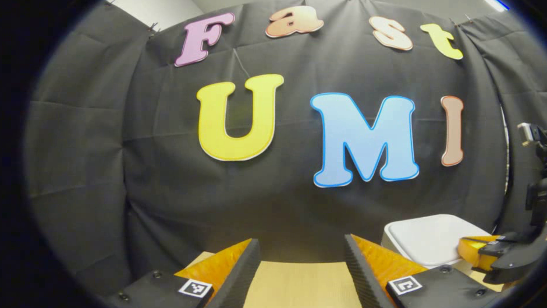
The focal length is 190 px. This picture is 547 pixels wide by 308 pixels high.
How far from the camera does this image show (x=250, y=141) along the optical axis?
656 mm

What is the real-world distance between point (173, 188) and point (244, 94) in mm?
528

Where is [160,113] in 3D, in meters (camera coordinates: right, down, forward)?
(-0.541, -0.215, 0.745)

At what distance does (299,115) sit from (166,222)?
0.802 m

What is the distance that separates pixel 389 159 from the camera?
1.847 ft

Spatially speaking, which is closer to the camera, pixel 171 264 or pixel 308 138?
pixel 308 138

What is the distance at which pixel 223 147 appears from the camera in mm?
674

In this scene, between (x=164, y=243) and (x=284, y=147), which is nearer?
(x=284, y=147)

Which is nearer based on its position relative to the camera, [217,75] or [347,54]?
[347,54]

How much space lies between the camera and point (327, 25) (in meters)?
0.621

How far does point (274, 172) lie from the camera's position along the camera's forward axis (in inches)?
25.15

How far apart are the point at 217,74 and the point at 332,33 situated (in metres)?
0.531

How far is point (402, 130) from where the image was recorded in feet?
1.818

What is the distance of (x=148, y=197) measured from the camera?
747 mm

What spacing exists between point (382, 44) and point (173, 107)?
0.977 meters

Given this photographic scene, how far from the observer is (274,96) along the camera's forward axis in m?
0.649

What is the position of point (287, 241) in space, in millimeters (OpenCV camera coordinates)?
(44, 375, 634)
